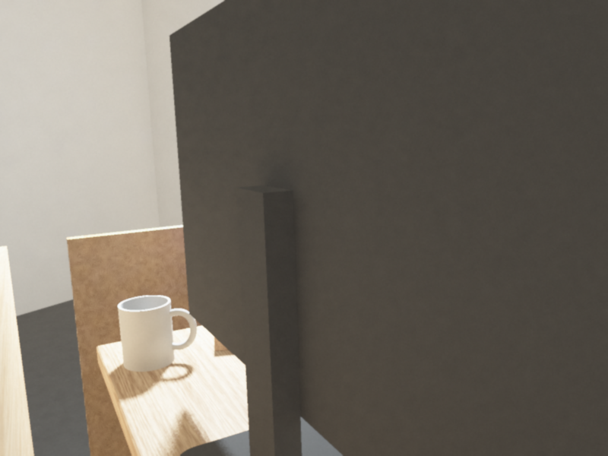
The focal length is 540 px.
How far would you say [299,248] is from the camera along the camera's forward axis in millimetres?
421

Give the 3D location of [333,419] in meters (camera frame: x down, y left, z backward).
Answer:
(0.142, -0.022, -0.405)

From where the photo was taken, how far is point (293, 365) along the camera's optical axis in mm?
441

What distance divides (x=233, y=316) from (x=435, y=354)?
314 mm

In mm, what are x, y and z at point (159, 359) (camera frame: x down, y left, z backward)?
(186, 204, -768)

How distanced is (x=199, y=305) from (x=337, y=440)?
1.058 feet

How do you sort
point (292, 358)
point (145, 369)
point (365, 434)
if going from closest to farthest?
point (365, 434) → point (292, 358) → point (145, 369)

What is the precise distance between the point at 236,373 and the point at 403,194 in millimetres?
516

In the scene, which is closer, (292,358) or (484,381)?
(484,381)

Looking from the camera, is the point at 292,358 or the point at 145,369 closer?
the point at 292,358

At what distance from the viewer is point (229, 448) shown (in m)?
0.553

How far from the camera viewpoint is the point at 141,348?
0.757 metres

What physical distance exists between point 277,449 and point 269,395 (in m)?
0.046

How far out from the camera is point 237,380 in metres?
0.726

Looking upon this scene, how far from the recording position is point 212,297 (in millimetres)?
629

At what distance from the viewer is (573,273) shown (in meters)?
0.216

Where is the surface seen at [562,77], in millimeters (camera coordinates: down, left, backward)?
(-58, -100, -211)

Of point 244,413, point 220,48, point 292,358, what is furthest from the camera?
point 244,413

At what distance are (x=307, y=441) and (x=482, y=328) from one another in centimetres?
35.3

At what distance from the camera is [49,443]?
208.1 cm

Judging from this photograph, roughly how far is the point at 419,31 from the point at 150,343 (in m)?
0.611

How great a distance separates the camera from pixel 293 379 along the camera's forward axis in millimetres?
443

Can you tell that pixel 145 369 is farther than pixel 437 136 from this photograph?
Yes
